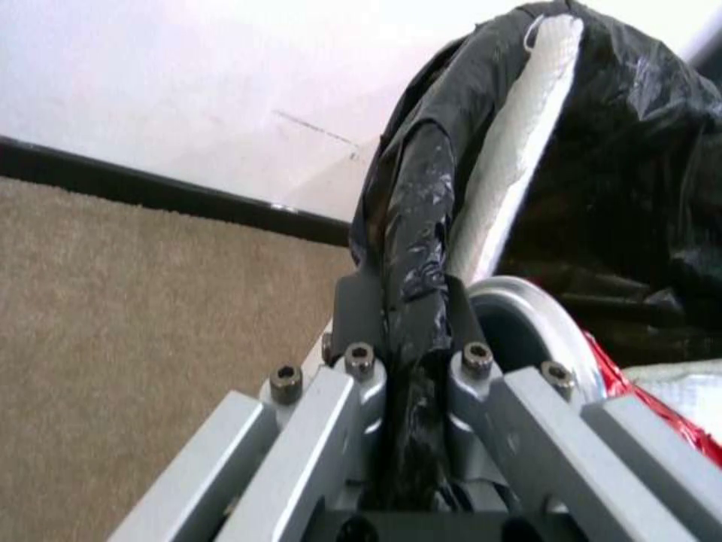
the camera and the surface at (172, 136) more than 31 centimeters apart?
Yes
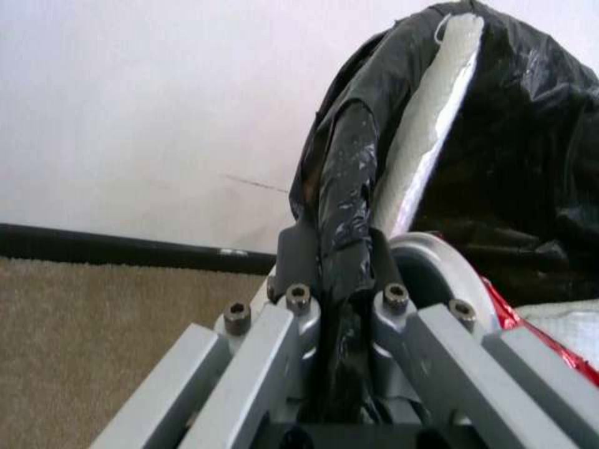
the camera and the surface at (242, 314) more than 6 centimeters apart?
Yes
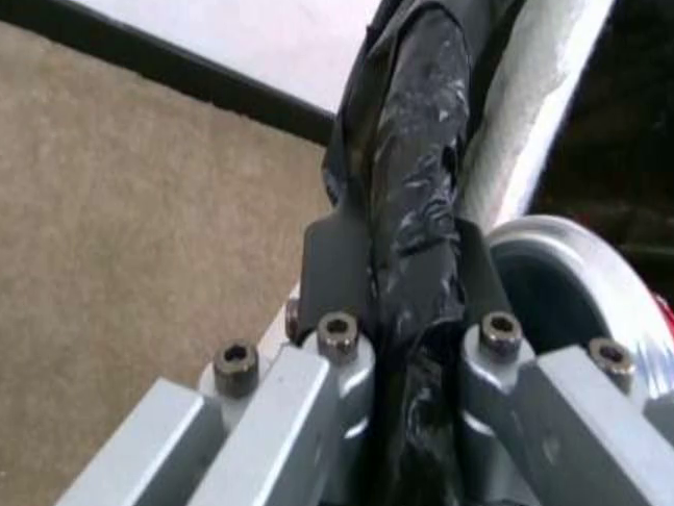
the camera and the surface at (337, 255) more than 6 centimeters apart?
Yes
